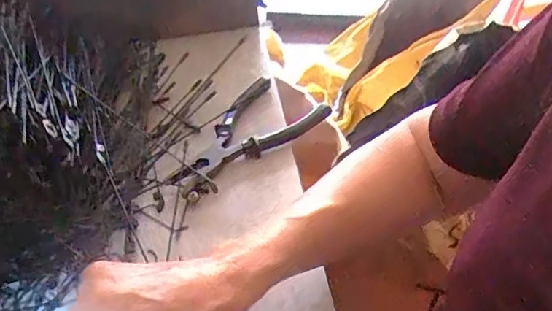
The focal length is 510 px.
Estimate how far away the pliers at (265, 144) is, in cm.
49.6
